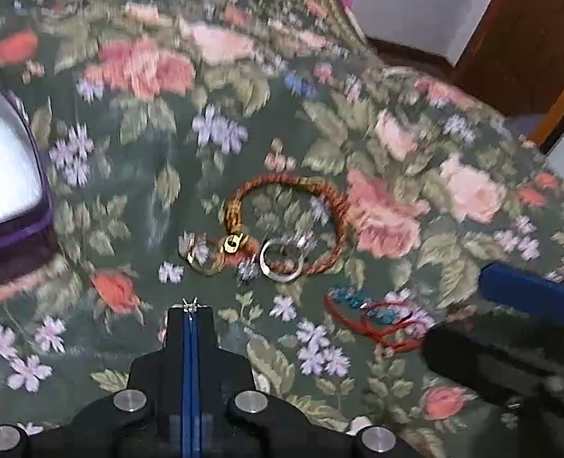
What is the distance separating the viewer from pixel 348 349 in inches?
6.77

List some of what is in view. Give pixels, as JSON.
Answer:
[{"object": "braided brown bracelet", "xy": [277, 181]}, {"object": "gold ring", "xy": [206, 255]}, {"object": "red cord bracelet", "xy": [380, 321]}, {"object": "silver hoop", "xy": [281, 259]}]

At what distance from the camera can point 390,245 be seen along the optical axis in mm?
220

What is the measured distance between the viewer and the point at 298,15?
24.04 inches

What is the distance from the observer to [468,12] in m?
1.86

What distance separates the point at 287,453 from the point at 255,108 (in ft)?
0.58

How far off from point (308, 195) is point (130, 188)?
0.300 feet

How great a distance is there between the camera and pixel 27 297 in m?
0.12

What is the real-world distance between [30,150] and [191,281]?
0.274 feet

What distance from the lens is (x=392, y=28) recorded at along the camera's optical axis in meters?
1.83

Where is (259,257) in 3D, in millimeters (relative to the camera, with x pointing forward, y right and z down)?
(182, -10, 13)

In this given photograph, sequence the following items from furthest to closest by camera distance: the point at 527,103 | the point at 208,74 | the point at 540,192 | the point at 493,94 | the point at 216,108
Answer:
the point at 493,94 → the point at 527,103 → the point at 540,192 → the point at 208,74 → the point at 216,108

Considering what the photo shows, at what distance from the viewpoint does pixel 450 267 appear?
0.691ft

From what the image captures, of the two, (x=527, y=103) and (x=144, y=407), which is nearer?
(x=144, y=407)

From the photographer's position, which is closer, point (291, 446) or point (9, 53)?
point (291, 446)

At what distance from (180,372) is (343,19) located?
74.7cm

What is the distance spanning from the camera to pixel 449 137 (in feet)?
0.86

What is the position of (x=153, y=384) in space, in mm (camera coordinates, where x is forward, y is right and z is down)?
(81, -27, 34)
